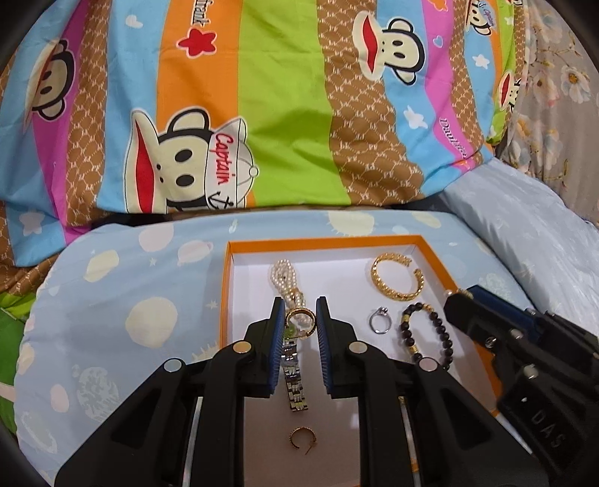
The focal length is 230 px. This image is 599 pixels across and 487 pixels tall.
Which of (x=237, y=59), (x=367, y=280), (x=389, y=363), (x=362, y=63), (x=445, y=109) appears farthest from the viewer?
(x=445, y=109)

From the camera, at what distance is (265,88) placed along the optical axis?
0.983 ft

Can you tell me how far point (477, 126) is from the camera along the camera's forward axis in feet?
1.490

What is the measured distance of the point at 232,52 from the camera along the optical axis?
0.882ft

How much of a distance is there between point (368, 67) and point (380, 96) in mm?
72

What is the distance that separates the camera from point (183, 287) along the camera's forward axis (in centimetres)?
19.0

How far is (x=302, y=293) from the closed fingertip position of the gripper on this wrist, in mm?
69

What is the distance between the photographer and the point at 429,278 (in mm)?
218

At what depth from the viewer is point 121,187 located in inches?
10.68

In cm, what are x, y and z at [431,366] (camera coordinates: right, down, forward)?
(4.6, 4.3, 6.2)

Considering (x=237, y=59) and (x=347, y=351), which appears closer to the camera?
(x=347, y=351)

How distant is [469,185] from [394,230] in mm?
245

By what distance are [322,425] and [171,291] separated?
0.168 metres

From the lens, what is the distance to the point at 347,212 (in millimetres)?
295

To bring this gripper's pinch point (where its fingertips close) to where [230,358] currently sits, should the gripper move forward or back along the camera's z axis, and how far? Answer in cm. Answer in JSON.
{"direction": "back", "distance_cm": 5.9}

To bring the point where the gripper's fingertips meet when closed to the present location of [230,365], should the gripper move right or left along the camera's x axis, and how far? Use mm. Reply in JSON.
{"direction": "left", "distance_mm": 23}

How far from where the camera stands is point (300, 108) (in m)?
0.315

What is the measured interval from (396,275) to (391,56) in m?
0.464

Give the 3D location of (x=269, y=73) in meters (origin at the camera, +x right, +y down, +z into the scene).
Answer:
(-0.048, -0.273, 0.296)

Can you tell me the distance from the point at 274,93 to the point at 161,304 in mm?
327

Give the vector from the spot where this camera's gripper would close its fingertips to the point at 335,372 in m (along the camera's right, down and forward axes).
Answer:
(0.013, 0.010, -0.060)

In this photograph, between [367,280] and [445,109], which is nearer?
[367,280]

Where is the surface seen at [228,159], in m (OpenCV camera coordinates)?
(-0.108, -0.129, 0.325)

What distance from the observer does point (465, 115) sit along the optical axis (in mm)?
442

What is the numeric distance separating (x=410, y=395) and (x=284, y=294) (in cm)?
14.4

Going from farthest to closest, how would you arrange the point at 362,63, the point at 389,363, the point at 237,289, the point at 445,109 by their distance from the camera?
the point at 445,109 → the point at 362,63 → the point at 237,289 → the point at 389,363

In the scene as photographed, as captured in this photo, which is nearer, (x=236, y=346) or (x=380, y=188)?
(x=236, y=346)
